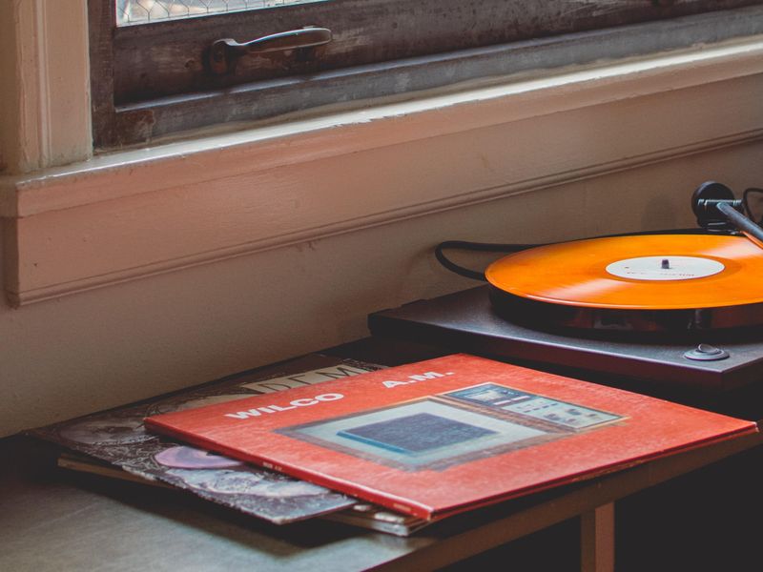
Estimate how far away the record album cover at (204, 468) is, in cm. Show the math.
Edges: (61, 448), (382, 365)
Real size: about 24.2 cm
Size in pixels = sqrt((382 - 61)^2 + (448 - 365)^2) = 332 px
Focal length: about 2670 px
Depth = focal length * real size / size in pixels = 2670 * 24.2 / 332 = 194.6 cm
